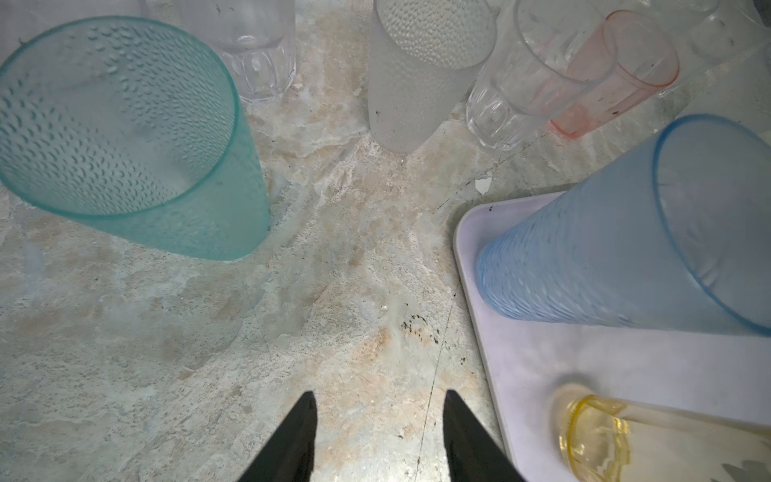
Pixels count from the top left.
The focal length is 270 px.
Query: A puck slides from the frosted tumbler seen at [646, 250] horizontally toward the right border of the image. Will it go over the image's central vertical line? Format: JSON
Result: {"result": "no"}
Query: For the slowest grab of the frosted tumbler, should the gripper parked at the left or right edge of the picture be used? Format: JSON
Result: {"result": "left"}
